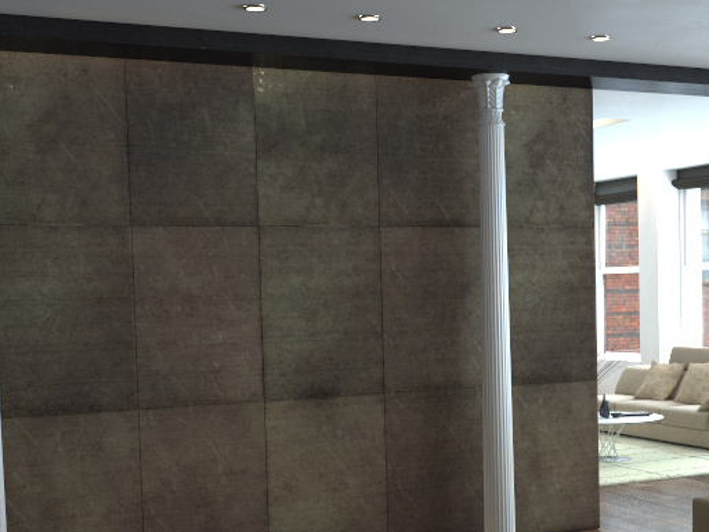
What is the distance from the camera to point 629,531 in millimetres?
7829

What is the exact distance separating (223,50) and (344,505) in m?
2.70

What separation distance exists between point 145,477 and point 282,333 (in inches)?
44.0

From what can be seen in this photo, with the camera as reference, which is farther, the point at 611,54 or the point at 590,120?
the point at 590,120

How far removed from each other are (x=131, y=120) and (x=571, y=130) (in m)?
2.81

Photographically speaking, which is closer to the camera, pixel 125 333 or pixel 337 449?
pixel 125 333

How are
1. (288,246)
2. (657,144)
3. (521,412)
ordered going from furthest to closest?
(657,144)
(521,412)
(288,246)

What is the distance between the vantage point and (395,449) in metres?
7.40

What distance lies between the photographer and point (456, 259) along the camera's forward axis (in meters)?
7.59

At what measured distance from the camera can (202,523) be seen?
6.93 m

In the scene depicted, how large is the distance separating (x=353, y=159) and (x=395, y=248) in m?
0.58

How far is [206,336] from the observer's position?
6975mm

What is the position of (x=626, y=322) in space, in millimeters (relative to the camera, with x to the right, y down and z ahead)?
(3529, 727, 15669)

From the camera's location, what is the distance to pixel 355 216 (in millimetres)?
7342

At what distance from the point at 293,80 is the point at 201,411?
6.45 feet

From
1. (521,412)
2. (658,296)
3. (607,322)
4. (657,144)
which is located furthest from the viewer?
(607,322)

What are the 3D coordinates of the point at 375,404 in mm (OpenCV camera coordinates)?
(125, 831, 7350)

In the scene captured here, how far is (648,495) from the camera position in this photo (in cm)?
916

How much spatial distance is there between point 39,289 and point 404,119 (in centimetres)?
236

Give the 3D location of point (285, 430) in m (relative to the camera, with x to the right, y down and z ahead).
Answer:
(-0.40, 0.96, 7.13)

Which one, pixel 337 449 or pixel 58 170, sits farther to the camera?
pixel 337 449

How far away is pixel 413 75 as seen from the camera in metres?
7.40

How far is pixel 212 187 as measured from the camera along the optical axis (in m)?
7.02
